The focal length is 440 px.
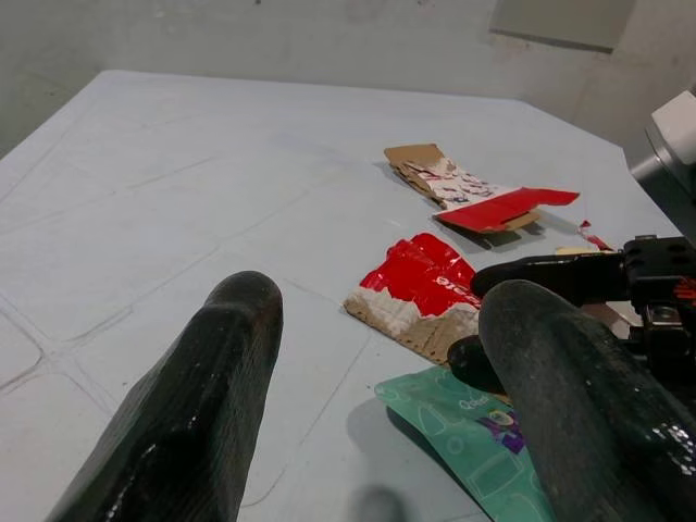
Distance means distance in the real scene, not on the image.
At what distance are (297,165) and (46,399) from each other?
0.953ft

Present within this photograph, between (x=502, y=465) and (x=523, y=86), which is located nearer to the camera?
(x=502, y=465)

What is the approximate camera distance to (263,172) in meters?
0.390

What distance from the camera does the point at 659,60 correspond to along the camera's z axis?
3.066ft

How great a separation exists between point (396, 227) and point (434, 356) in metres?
0.136

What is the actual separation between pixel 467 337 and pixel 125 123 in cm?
43.9

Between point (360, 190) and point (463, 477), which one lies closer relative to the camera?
point (463, 477)

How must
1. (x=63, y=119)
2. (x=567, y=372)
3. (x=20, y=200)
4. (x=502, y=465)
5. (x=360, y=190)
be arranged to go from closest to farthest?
(x=567, y=372)
(x=502, y=465)
(x=20, y=200)
(x=360, y=190)
(x=63, y=119)

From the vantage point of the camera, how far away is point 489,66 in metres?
0.875

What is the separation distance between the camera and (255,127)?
50.7 centimetres

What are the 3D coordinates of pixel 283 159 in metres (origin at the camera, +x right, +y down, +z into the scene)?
(-0.065, -0.100, 0.427)

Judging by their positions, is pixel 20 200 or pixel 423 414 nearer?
pixel 423 414

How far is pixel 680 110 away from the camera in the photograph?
0.483ft

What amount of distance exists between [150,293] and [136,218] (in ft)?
0.291

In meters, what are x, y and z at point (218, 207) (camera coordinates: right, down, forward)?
(-0.097, -0.041, 0.322)

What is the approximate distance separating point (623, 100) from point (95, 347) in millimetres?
1115

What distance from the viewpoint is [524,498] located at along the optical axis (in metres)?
0.151

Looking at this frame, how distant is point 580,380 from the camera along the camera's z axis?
2.61 inches

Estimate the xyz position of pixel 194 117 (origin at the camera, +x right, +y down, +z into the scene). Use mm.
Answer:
(-184, -170, 517)

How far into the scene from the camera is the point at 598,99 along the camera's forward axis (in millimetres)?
942

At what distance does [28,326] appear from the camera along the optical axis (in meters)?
0.200

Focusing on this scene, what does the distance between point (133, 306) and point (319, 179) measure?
0.691 feet

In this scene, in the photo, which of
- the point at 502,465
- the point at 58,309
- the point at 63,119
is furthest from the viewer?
the point at 63,119
